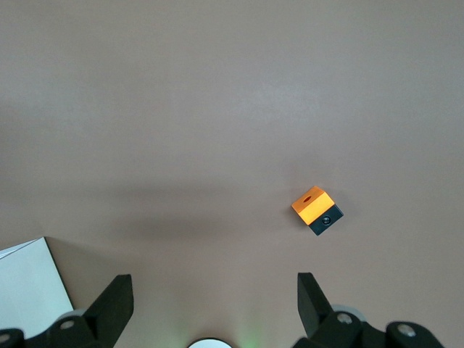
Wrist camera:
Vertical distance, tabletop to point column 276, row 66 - 0 mm
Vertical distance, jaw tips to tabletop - 482 mm
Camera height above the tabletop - 635 mm
